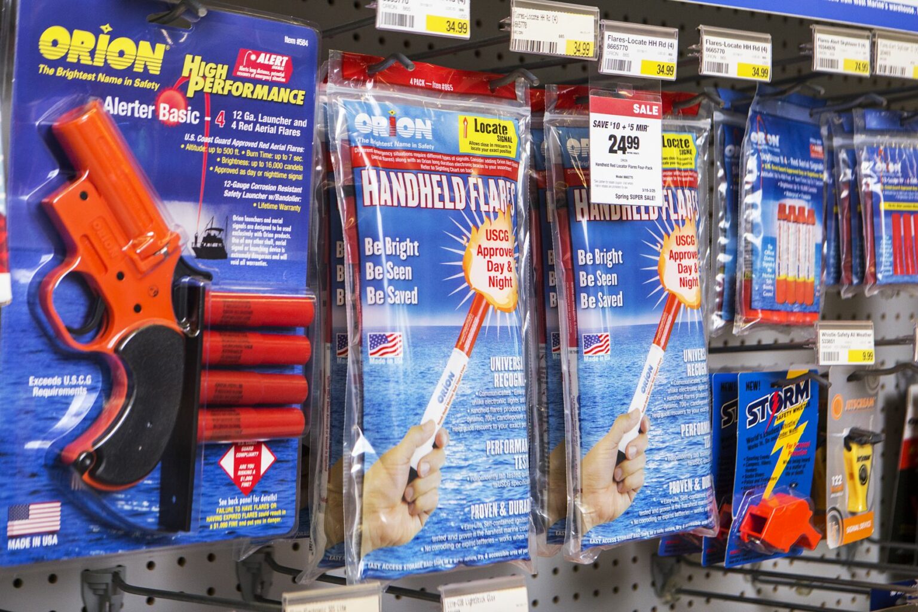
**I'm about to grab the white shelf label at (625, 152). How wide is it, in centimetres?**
4.4 centimetres.

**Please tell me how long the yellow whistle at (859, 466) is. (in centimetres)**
6.3 centimetres.

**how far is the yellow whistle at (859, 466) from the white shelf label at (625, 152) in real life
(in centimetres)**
34.4 centimetres.

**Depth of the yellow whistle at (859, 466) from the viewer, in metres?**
1.054 metres.

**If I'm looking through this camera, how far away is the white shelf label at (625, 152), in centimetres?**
86.9 centimetres.

